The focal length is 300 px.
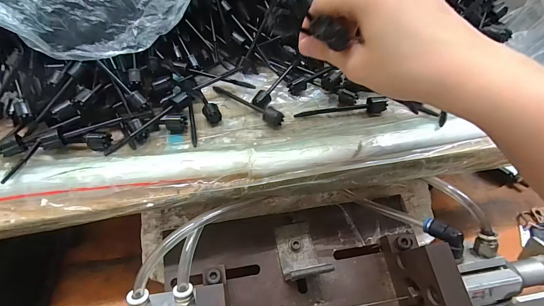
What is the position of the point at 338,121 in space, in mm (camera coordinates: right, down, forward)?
(62, -29, 287)

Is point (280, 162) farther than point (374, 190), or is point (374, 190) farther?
point (374, 190)

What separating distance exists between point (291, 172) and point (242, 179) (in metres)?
0.04

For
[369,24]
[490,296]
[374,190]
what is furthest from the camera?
[374,190]

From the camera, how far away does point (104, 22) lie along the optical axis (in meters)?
0.25

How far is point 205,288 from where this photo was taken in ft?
0.67

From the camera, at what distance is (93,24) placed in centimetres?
24.0

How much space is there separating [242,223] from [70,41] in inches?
8.41

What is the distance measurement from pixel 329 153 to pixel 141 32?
0.19m

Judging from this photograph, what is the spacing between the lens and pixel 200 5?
0.33 meters

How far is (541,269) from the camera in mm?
266

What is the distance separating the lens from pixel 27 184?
0.21 meters

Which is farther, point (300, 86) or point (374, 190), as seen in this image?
point (374, 190)

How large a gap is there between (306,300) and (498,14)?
0.36 metres

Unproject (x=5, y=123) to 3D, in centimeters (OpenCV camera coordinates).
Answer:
(-24.7, -2.7, 27.0)

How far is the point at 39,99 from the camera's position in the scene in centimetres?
25.5

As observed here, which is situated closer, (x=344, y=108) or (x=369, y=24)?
(x=369, y=24)

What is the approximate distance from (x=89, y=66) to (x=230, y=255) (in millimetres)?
212

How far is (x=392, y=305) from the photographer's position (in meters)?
0.28

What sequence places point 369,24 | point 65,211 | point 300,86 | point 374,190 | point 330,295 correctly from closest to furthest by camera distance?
1. point 369,24
2. point 65,211
3. point 330,295
4. point 300,86
5. point 374,190

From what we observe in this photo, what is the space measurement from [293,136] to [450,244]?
0.15 metres

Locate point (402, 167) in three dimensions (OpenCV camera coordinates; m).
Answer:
(0.108, 0.013, 0.256)

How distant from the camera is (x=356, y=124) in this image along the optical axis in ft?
0.93
